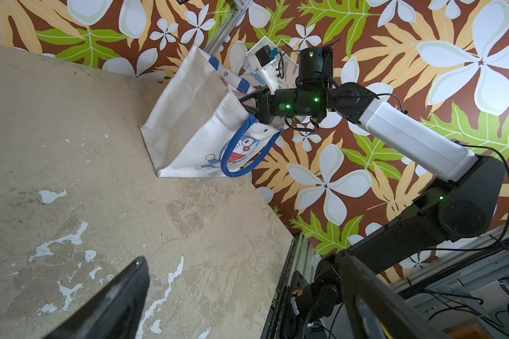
Operator: Give me the fingertip distance to the canvas bag at [195, 123]. Report lengths in centimeters. Tell me briefly.
Robot: About 36.8cm.
